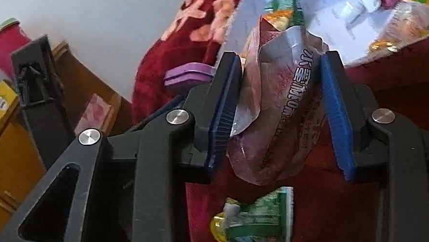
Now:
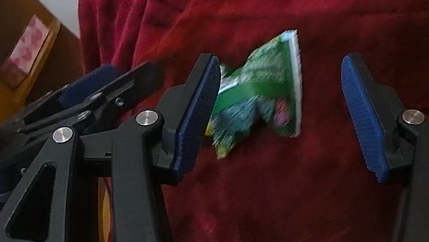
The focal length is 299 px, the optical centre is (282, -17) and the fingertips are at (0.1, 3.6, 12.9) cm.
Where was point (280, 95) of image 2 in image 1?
[273, 234]
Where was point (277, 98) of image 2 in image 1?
[270, 236]
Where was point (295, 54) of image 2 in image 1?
[290, 204]
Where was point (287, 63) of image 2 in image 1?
[282, 211]
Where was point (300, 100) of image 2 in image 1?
[289, 236]
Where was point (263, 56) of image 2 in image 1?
[264, 205]
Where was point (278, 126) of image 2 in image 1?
out of view
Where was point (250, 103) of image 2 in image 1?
[249, 238]
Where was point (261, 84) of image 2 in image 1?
[260, 226]
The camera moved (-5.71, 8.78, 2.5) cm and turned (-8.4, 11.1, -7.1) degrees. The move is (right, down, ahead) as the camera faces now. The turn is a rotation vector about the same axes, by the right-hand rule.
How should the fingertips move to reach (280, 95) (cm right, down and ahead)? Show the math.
Same point in image 1: (273, 234)
Lens distortion: too large to triangulate
Depth by eye ≈ 14.5 cm
Right of the camera ≈ -0.1 cm
Down from the camera ≈ 5.7 cm
Offset = (right, down, depth) - fingertips = (-0.1, 5.7, 14.5) - (0.1, 3.6, 12.9) = (-0.2, 2.1, 1.6) cm
Between the fingers? no
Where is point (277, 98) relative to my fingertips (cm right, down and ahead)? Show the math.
Same point in image 1: (270, 236)
Lens distortion: too large to triangulate
Depth by eye ≈ 14.3 cm
Right of the camera ≈ -0.3 cm
Down from the camera ≈ 5.8 cm
Offset = (right, down, depth) - fingertips = (-0.3, 5.8, 14.3) - (0.1, 3.6, 12.9) = (-0.4, 2.2, 1.4) cm
Between the fingers? no
